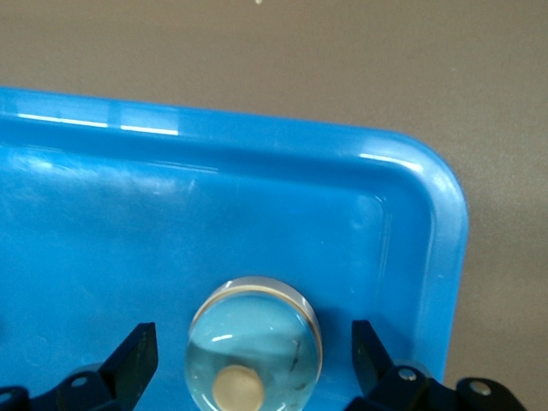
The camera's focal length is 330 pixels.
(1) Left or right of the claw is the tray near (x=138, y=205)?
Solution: The tray near (x=138, y=205)? left.
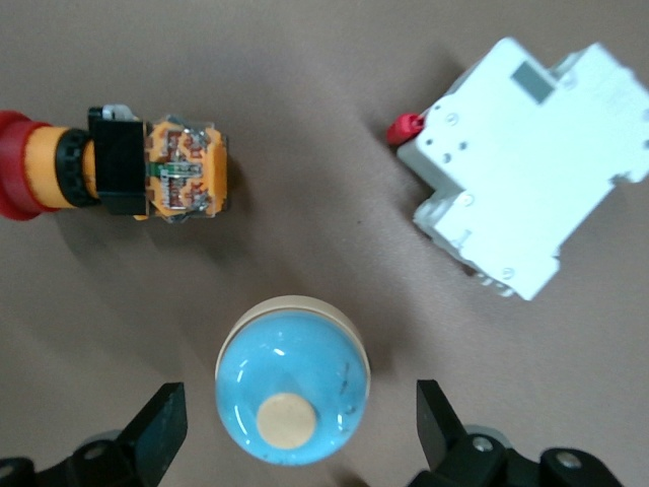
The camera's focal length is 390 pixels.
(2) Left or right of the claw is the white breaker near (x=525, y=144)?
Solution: The white breaker near (x=525, y=144)? right.
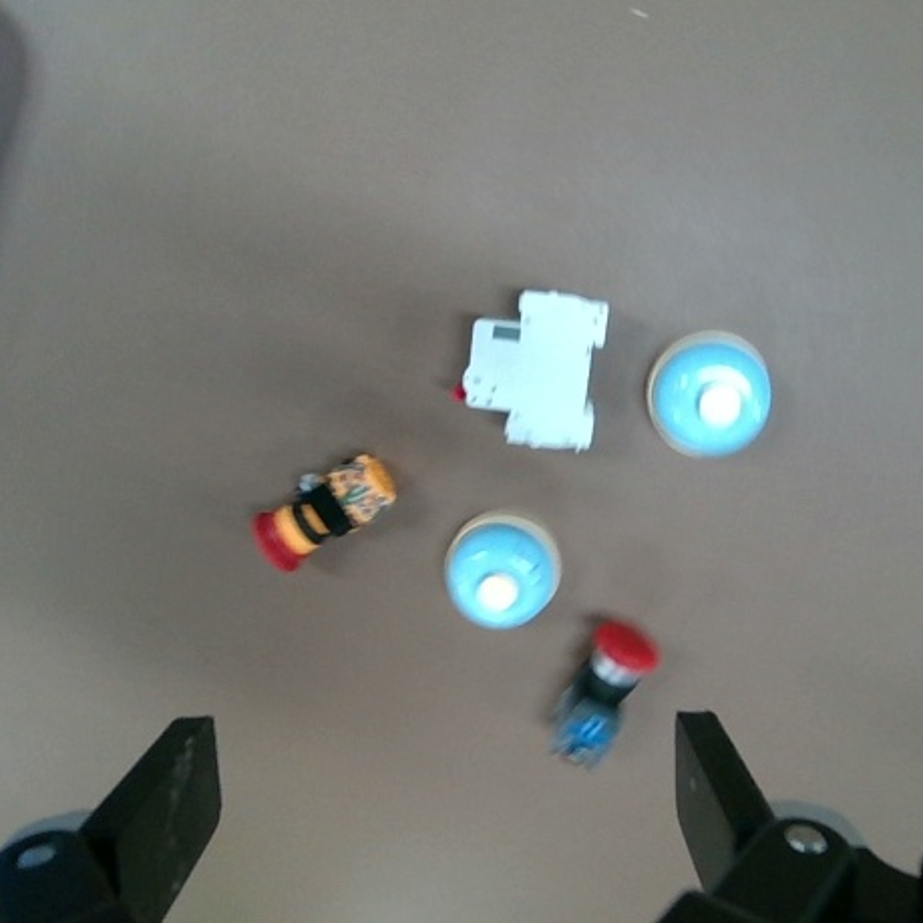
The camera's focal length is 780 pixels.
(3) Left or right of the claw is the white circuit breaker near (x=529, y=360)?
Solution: The white circuit breaker near (x=529, y=360)? right.
